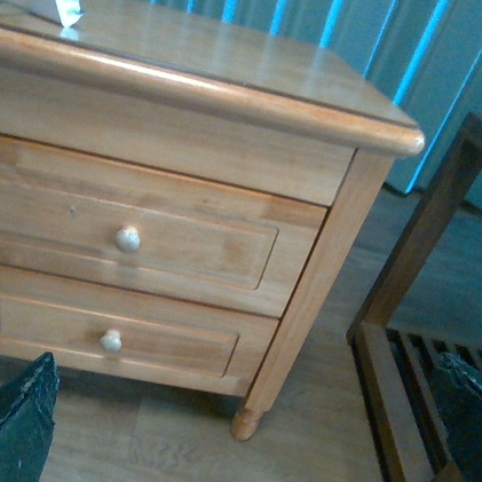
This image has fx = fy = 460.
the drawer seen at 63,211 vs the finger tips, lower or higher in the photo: higher
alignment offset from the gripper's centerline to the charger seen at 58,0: left 13 cm / up 7 cm
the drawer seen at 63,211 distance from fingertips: 39 cm
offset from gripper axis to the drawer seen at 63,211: left 14 cm / down 11 cm
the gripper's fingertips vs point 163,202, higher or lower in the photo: lower
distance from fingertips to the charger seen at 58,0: 39 cm
